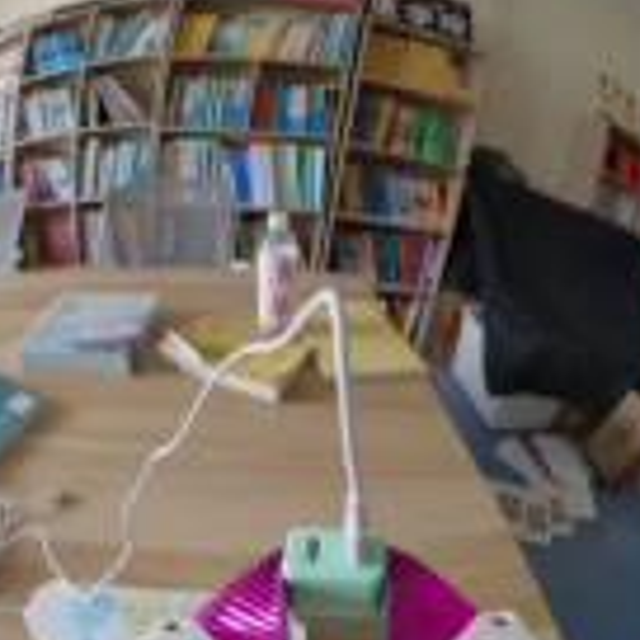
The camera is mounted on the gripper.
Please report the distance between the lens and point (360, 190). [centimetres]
The camera is 192.2 cm from point (360, 190).
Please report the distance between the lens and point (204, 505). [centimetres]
The camera is 37.8 cm from point (204, 505).
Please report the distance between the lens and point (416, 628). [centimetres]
The camera is 8.0 cm from point (416, 628).
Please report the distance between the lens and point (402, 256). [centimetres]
The camera is 207.2 cm from point (402, 256).
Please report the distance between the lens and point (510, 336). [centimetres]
The camera is 164.6 cm from point (510, 336).
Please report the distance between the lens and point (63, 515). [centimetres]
The camera is 32.6 cm from point (63, 515).
